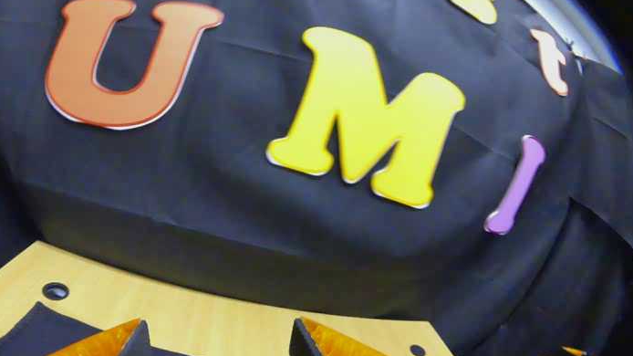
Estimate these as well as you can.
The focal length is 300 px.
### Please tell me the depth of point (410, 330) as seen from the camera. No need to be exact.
It's about 72 cm away.

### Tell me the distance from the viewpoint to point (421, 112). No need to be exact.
Looks like 54 cm.

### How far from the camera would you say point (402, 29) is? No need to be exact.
It's 50 cm away.

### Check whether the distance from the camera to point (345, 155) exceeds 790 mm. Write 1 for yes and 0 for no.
0

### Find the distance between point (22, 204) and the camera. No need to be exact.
About 37 cm.

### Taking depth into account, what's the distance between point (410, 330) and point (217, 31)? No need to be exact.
~94 cm

